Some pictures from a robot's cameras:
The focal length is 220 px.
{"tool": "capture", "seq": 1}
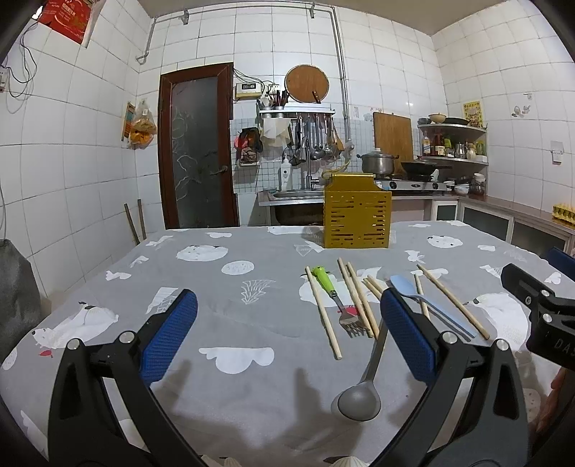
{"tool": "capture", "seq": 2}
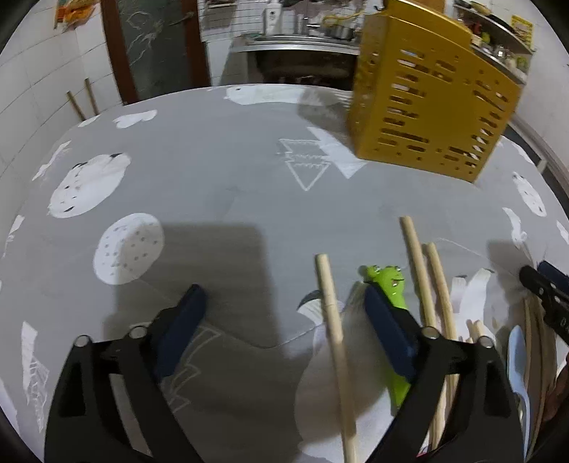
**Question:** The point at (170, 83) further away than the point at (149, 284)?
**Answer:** Yes

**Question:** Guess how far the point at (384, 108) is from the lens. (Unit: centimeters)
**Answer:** Its depth is about 14cm.

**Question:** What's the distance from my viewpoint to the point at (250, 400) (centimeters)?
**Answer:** The camera is 8cm from the point at (250, 400).

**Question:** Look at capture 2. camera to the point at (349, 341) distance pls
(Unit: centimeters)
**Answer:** Approximately 10cm.

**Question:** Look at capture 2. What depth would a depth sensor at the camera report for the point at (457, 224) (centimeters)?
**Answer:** 14cm.

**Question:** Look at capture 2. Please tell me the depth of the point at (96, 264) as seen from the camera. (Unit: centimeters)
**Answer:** Somewhere near 11cm.

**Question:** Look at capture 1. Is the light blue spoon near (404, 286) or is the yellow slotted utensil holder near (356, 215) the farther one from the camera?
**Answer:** The farther one is the yellow slotted utensil holder.

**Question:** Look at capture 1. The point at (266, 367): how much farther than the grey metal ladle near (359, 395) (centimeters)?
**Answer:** 5cm behind.

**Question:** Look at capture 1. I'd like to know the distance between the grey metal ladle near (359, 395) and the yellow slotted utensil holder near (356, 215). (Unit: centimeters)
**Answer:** That's roughly 38cm.

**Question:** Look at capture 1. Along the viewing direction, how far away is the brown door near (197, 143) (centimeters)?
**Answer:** About 158cm.

